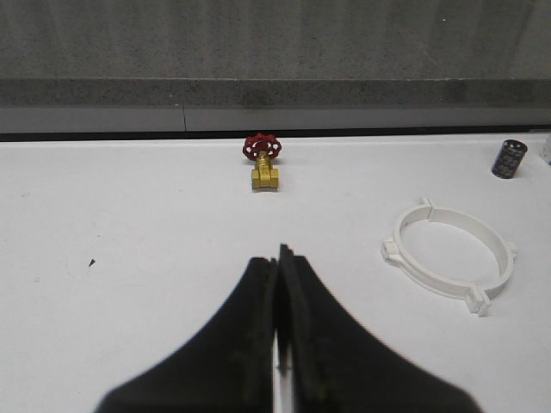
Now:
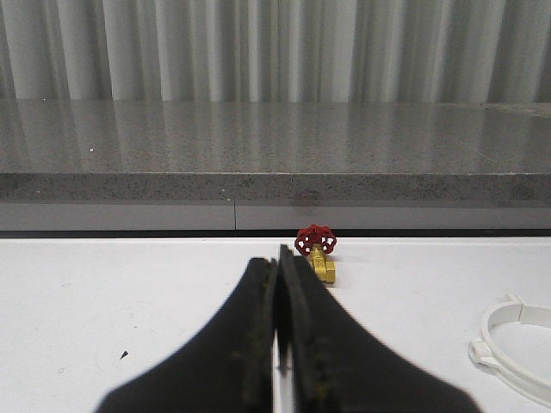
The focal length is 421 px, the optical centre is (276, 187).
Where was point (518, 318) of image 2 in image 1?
[427, 217]
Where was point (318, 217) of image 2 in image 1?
[263, 118]
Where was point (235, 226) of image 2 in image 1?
[183, 128]
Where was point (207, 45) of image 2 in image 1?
out of view
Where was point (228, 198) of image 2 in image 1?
[176, 103]
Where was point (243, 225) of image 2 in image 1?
[190, 127]
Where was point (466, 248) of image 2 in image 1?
[397, 147]
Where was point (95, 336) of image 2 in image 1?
[63, 246]
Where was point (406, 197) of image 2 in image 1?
[348, 101]
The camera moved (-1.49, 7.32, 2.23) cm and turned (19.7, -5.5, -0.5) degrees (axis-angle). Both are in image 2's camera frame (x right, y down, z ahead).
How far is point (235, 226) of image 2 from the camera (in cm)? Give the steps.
Match in image 1: (183, 128)
Lens distortion: small
With the camera's turn undone = (183, 128) rotated by (-19.7, 5.5, 0.5) degrees = (224, 274)
Parallax in y = 274 - 226 = 48 px
Pixels from centre = 274 - 187 = 87 px
Depth = (focal length * move down - pixels from centre * move ahead) / parallax = (421 * 7.32 - 87 * 2.23) / 48 = (3081.72 - 194.01) / 48 = 2887.71 / 48 = 60.2 cm
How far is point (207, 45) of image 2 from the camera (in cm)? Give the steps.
Match in image 1: out of view, so can't triangulate
Depth by eye: about 104.3 cm
